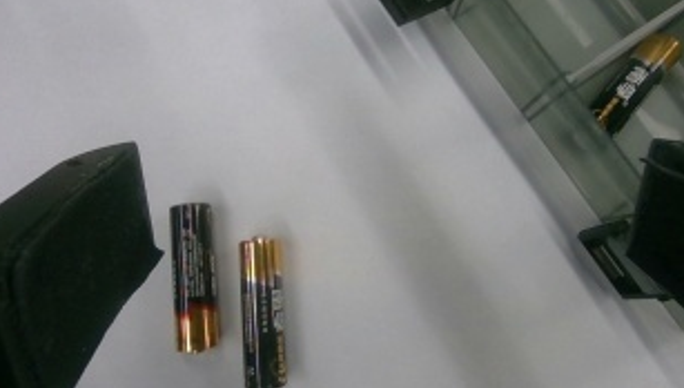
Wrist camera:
Input: Tell me the distance from the viewpoint to the spot at pixel (134,54). Give it in cm.
Output: 18.8
Input: what depth is the spot at pixel (522,3) at
Give it in cm.
Output: 18.4
Input: What is the distance between the spot at pixel (453,284) and the spot at pixel (673,355), measured point to point, in cm?
Output: 7.9
